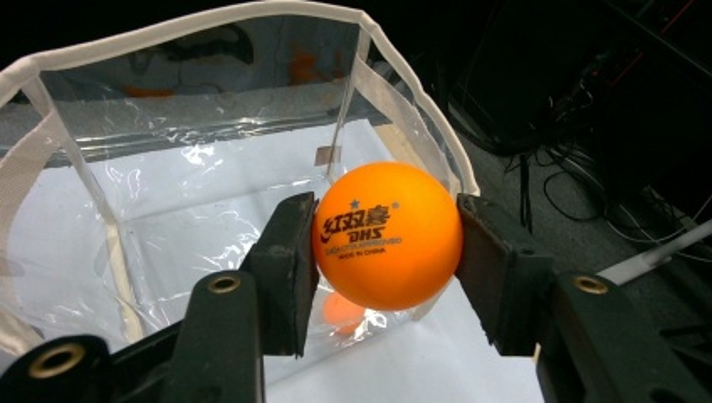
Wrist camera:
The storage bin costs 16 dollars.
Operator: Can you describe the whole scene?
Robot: A dark gripper holds an orange ball printed with Chinese characters and the letters DHS. Behind it is an open, see-through plastic container with pale fabric edging, resting on a white surface. On the right, cables lie on a dark floor.
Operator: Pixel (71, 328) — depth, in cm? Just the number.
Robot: 29.6
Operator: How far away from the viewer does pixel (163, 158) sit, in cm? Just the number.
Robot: 40.9
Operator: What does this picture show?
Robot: A dark two-fingered gripper holds an orange ball with printed writing in front of a clear plastic container with cream-coloured edges.
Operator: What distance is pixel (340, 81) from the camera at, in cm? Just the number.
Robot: 34.5
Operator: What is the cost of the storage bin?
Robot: 16 dollars
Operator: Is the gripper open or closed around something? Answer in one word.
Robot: Closed
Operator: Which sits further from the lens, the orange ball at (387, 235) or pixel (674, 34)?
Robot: pixel (674, 34)
